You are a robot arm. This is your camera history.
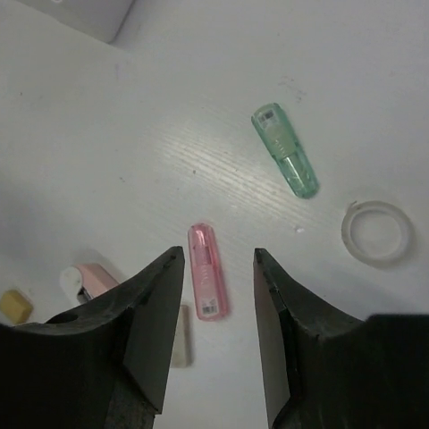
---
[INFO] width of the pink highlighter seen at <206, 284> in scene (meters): 0.026
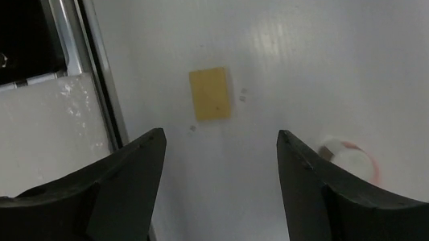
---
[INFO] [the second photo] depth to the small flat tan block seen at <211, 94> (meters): 0.196
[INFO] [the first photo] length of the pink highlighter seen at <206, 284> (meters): 0.085
